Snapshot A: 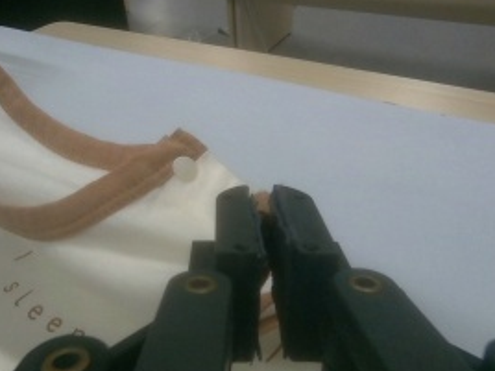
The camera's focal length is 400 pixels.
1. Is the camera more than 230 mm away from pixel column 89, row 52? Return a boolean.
True
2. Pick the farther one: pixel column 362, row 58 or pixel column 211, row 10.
pixel column 211, row 10
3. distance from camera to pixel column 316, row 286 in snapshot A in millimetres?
77
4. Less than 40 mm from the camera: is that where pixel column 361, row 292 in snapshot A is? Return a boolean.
False
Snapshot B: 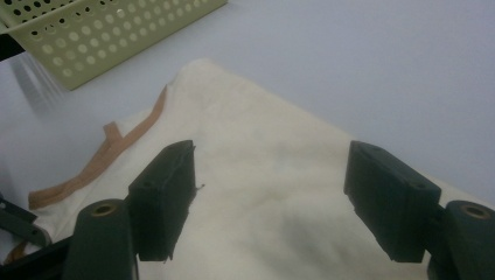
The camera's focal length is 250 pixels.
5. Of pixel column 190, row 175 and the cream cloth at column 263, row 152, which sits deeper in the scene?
cream cloth at column 263, row 152
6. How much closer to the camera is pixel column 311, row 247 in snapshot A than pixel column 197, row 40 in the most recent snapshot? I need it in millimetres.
261
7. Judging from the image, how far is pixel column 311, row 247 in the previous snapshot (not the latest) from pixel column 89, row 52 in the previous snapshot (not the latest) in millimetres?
478
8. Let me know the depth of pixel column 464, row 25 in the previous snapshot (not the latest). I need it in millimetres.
2286
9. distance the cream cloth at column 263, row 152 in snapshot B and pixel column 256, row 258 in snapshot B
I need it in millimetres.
78
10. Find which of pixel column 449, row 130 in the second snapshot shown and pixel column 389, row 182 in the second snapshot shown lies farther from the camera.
pixel column 449, row 130 in the second snapshot shown
